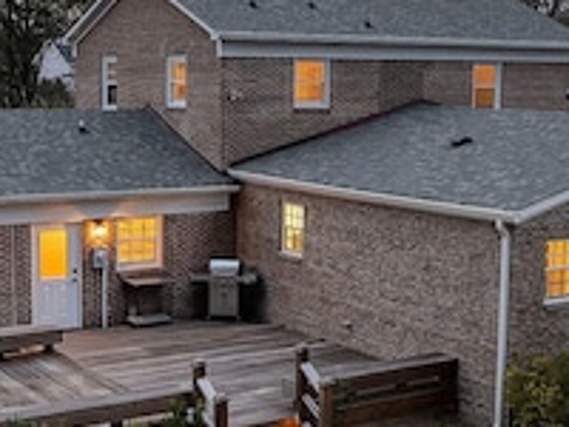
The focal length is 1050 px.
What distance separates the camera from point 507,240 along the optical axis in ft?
47.5

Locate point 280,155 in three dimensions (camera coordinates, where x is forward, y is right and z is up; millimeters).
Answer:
(20785, -96, 1151)

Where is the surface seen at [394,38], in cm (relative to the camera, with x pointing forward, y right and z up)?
(2240, 231, 371)

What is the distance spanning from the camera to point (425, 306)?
16028mm

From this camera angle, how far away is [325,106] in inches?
864

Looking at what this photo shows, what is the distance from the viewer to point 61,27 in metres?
42.6

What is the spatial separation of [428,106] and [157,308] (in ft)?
24.6

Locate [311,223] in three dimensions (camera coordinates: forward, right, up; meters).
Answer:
(18.69, 0.47, -0.18)

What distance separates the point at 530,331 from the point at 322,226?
4688mm

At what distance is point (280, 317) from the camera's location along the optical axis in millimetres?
19601

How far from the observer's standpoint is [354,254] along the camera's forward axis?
17633 millimetres

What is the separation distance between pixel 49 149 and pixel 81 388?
23.2 ft

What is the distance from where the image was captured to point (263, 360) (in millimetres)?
17078

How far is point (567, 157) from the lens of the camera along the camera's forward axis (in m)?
16.2

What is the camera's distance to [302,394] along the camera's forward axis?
14.3 m

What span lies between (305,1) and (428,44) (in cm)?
284
